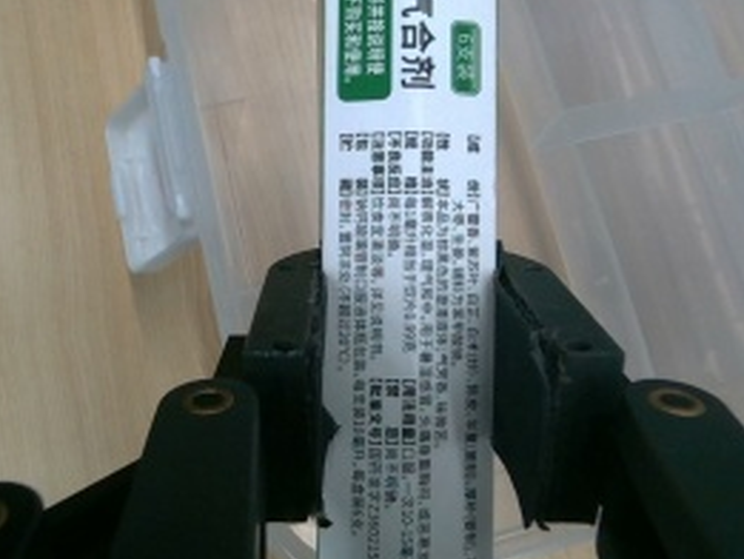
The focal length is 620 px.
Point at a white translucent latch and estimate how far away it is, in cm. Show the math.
Location: (146, 212)
Edges: (135, 93), (164, 264)
Span in the image = √((164 − 135)² + (264 − 93)²) = 173 px
Actual span ≈ 7.1 cm
Depth = focal length × actual span ÷ span in the image = 620 × 7.1 ÷ 173 = 25.4 cm
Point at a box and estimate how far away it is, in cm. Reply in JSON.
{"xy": [725, 112], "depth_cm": 34.1}
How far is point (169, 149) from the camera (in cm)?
21.6
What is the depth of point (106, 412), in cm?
28.7
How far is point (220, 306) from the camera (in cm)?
20.3
